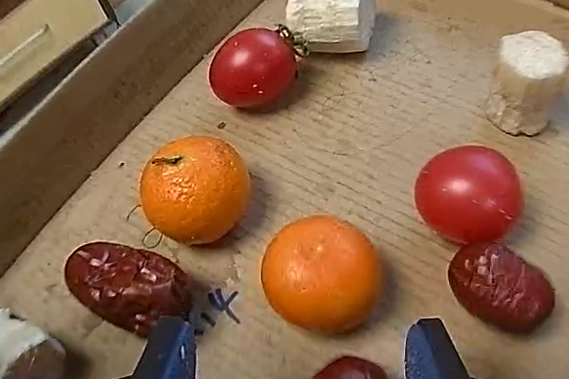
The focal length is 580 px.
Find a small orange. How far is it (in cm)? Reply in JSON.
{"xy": [196, 179], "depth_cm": 17.3}
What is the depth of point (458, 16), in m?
0.237
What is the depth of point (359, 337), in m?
0.163
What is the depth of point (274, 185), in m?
0.201
